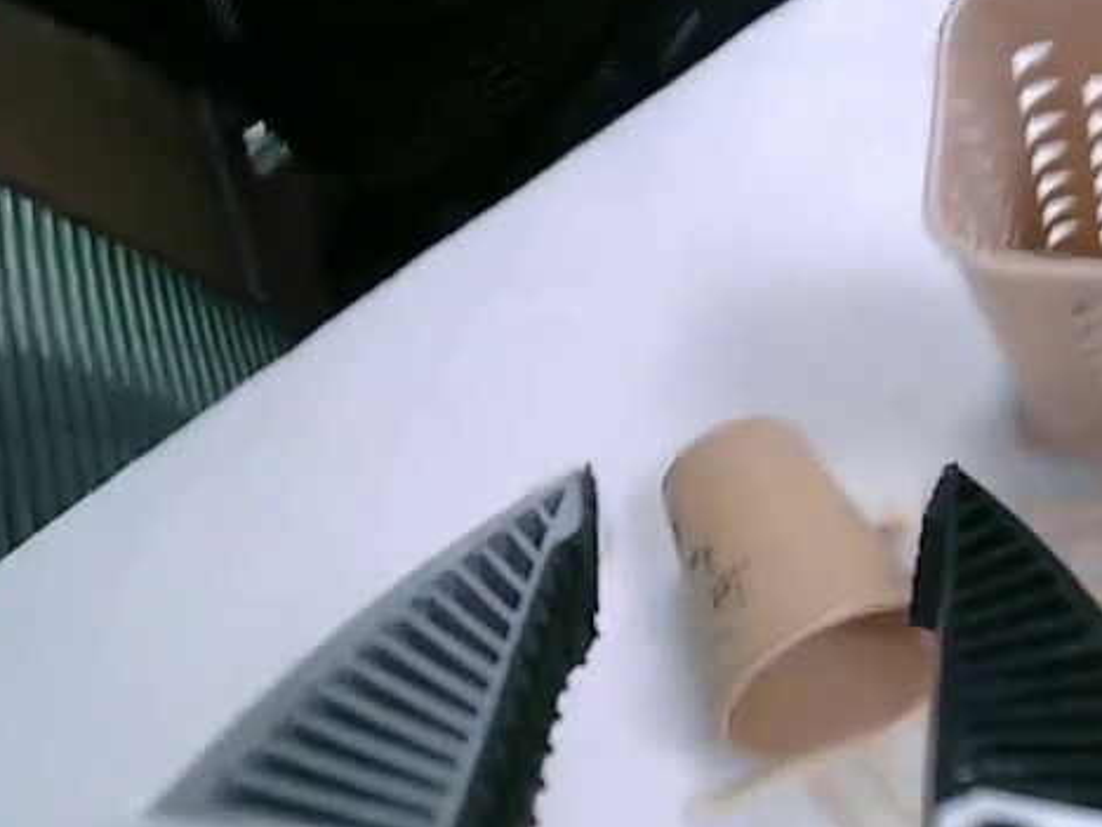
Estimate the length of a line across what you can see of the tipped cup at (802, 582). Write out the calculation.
Real size ≈ 10.2 cm
Endpoints: (764, 419), (840, 744)
Size in the image = √((840 - 764)² + (744 - 419)²) = 334 px
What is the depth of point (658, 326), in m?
0.428
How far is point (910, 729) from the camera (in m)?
0.332
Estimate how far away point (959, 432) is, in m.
0.361
